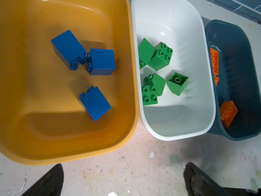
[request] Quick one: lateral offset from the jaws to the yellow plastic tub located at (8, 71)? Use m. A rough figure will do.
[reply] left 0.13 metres
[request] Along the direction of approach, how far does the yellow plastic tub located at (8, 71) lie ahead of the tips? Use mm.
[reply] approx. 85 millimetres
